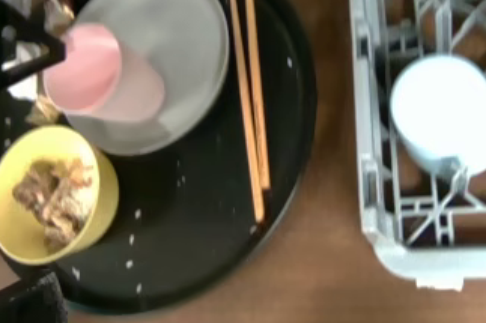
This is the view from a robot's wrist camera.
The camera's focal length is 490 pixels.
Lateral shift needed to align the end effector with the yellow bowl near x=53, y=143?
=> 9 inches left
Still short of the yellow bowl after the jaws advance 10 inches straight ahead?
=> yes
What forward advance puts the fingertips level with the pink cup?
=> 12 inches
Is the pink cup leftward or rightward of the gripper?
=> left
